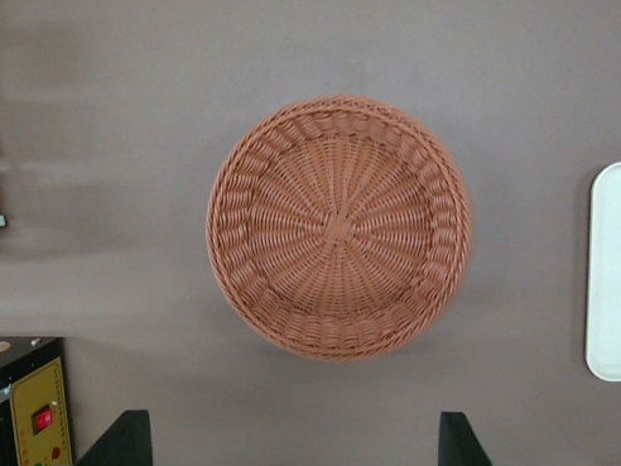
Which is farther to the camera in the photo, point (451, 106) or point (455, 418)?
point (451, 106)

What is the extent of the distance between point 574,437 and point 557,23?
1.646ft

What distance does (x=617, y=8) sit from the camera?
0.540m

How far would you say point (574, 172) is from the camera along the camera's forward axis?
561 millimetres

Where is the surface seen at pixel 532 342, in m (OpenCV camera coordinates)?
(0.275, 0.136, 0.585)

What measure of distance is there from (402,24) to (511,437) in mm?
523

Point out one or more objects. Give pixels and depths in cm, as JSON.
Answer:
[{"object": "basket", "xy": [338, 226], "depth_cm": 58.3}]

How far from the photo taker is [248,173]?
56.9 cm

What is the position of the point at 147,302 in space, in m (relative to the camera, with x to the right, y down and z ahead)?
(-0.208, 0.089, 0.631)

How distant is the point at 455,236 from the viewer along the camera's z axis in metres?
0.533

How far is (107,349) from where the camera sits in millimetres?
643

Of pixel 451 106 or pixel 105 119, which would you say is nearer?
pixel 451 106

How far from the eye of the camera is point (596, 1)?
54.1cm

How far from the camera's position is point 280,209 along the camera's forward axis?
59.0 centimetres

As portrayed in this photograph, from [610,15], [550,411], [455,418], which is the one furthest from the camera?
[550,411]

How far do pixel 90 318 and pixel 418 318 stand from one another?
41.9 cm

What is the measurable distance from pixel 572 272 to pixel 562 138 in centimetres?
15.9

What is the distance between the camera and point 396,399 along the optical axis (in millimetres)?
610
